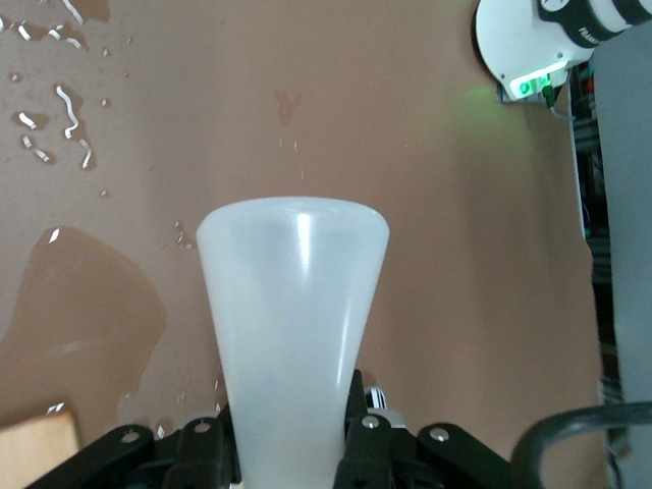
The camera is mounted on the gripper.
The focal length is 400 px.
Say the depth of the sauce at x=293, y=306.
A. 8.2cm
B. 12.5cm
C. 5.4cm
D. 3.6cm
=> B.
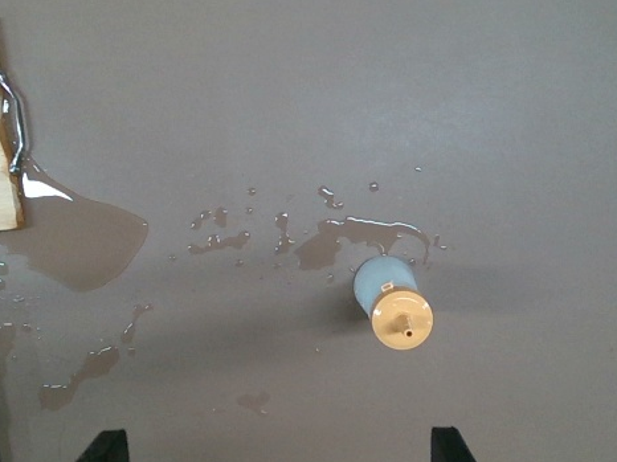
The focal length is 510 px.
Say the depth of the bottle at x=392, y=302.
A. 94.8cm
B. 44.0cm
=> B.
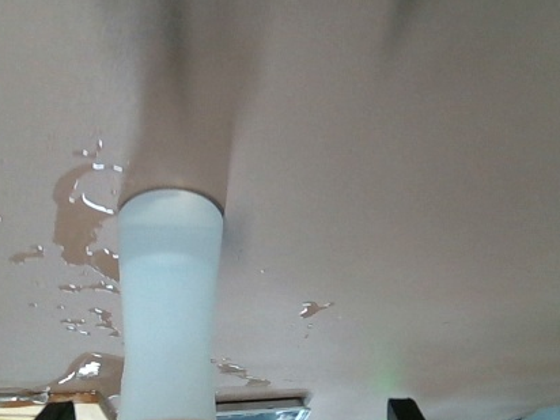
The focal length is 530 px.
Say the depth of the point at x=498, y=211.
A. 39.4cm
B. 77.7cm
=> A.
